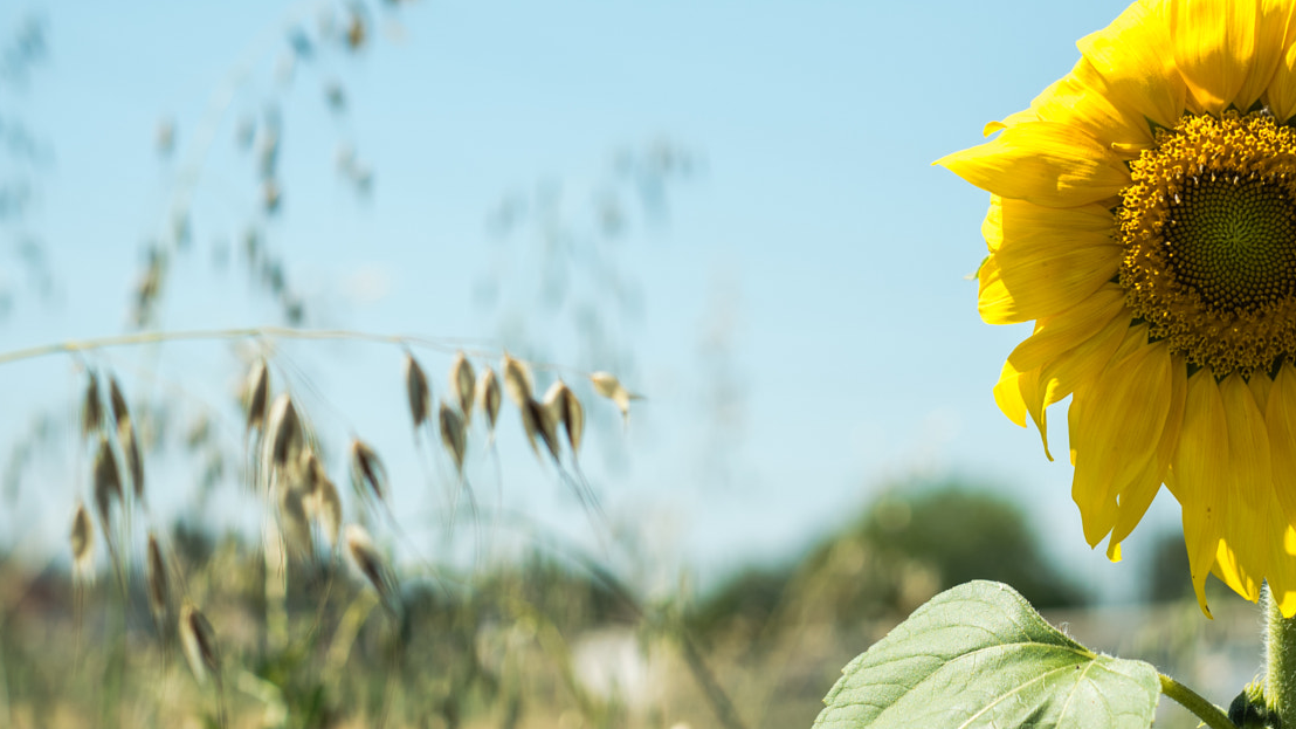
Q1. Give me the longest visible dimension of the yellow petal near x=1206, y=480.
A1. 60 mm

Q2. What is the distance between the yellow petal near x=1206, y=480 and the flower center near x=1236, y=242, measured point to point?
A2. 60 mm

